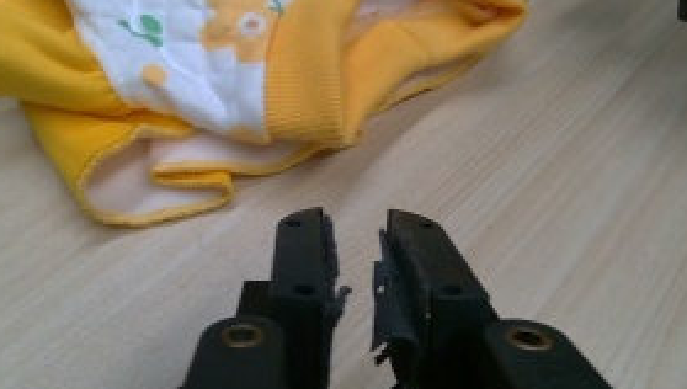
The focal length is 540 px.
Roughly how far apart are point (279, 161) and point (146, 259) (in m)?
0.050

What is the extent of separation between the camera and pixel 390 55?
0.609 ft

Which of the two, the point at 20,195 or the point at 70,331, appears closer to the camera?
the point at 70,331

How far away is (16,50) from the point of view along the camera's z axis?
0.450 ft

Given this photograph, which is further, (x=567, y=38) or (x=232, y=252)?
(x=567, y=38)

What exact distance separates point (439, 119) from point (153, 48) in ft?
0.341

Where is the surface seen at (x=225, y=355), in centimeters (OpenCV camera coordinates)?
(-1.5, 2.0, 6.5)

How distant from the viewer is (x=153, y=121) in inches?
6.04

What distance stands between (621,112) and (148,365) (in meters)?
0.207

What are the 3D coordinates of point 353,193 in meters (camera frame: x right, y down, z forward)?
(0.003, 0.000, 0.174)

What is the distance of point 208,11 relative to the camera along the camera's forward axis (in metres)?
0.162

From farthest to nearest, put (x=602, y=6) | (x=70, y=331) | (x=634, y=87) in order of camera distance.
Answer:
(x=602, y=6), (x=634, y=87), (x=70, y=331)

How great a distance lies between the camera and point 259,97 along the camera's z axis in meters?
0.155

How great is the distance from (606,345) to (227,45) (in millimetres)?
142

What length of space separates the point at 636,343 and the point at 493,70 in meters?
0.121

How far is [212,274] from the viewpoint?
0.476 ft

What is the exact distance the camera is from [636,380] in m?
0.152

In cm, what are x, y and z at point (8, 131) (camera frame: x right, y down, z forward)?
(-10.4, -2.0, 16.0)

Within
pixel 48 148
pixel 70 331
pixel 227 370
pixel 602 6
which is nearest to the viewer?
pixel 227 370

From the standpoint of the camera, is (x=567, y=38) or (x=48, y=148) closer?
(x=48, y=148)

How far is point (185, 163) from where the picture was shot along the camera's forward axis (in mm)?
157

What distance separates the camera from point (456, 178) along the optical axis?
187 millimetres

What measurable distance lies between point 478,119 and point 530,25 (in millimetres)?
78
